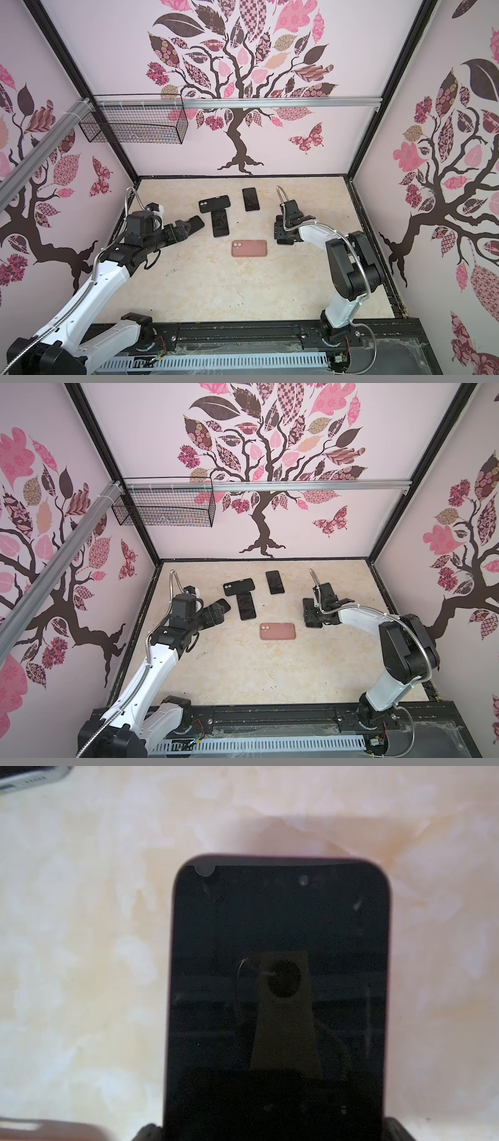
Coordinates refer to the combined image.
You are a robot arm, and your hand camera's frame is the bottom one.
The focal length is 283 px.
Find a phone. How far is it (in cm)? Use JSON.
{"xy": [280, 931], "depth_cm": 8.8}
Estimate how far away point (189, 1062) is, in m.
0.087
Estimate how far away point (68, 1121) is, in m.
0.137
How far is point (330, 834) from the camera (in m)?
0.127
